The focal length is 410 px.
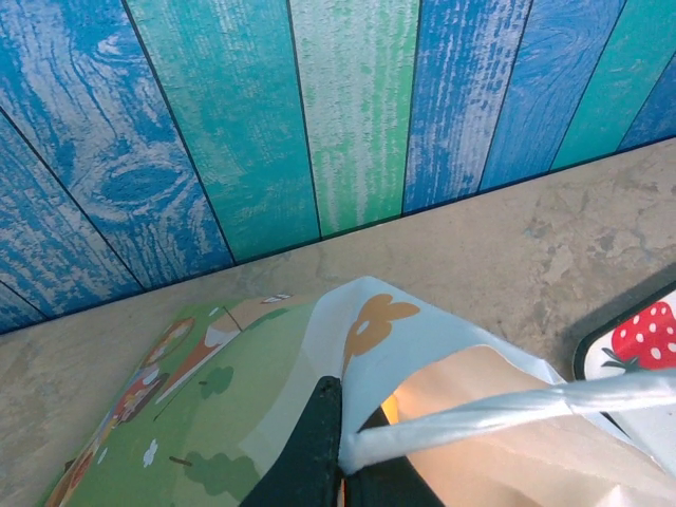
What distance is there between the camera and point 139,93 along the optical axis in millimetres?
275

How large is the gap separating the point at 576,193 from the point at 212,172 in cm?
37.8

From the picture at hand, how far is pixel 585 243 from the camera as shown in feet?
1.34

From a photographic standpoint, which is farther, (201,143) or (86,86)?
(201,143)

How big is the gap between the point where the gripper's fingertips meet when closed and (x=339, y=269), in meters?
0.31

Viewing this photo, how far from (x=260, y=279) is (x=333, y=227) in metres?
0.10

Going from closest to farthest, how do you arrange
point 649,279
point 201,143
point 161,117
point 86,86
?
1. point 86,86
2. point 161,117
3. point 201,143
4. point 649,279

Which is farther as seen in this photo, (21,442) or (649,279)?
(649,279)

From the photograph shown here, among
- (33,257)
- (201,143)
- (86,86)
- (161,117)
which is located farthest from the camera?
(33,257)

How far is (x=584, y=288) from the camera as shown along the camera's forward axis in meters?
0.38

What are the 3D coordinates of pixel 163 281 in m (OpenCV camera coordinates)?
(-0.181, 0.028, 0.422)

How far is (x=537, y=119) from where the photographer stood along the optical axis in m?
0.42

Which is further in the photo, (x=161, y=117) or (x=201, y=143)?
(x=201, y=143)

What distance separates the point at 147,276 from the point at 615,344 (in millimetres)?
430

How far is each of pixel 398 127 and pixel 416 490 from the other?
350 mm

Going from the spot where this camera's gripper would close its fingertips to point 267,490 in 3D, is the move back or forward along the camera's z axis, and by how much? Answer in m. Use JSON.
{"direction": "back", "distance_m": 0.042}

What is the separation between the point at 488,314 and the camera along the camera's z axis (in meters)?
0.37

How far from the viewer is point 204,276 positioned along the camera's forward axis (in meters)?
0.41

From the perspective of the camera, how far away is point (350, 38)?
29.3cm

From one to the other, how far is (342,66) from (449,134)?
137mm

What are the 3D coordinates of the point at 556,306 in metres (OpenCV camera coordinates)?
(0.196, 0.048, 0.371)

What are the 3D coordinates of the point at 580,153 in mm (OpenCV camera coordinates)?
(284, -118, 482)

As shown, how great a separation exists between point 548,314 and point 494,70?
220 millimetres

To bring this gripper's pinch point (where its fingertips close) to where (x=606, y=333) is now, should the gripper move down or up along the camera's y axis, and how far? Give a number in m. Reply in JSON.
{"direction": "down", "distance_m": 0.032}

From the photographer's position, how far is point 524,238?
1.363 feet

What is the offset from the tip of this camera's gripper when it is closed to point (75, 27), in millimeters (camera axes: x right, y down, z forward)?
(-153, -164, 140)

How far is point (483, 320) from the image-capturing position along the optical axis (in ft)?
1.20
